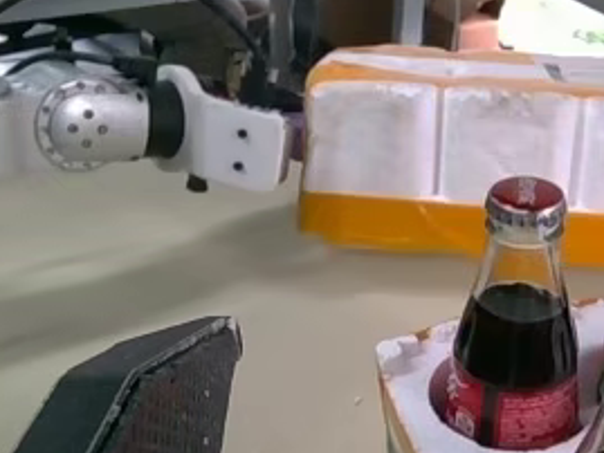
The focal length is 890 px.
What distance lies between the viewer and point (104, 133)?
1.681ft

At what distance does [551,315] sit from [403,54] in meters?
0.29

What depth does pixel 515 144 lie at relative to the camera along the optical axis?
1.709ft

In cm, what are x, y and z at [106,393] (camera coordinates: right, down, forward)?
(-1.6, 1.4, 7.6)

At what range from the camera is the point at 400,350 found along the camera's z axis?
0.36 metres

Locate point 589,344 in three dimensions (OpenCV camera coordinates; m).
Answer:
(0.118, 0.048, 0.351)

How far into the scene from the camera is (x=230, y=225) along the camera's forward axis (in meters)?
0.64

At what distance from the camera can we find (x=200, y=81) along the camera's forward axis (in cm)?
55.3

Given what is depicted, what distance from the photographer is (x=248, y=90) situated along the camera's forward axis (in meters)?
0.57

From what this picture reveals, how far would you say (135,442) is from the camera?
7.4 cm

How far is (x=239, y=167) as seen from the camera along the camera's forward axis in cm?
54.7

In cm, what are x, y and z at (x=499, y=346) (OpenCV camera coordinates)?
(7.2, 4.3, 31.3)

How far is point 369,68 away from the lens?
0.55 m

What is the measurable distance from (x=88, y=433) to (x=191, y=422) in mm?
17
